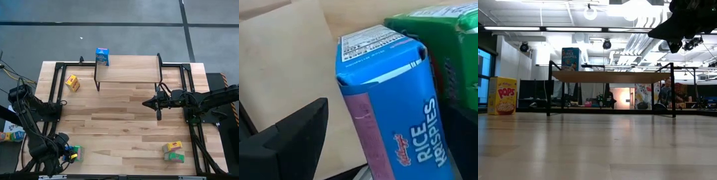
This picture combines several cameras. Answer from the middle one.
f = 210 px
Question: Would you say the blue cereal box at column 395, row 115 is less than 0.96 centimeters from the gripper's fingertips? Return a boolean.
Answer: False

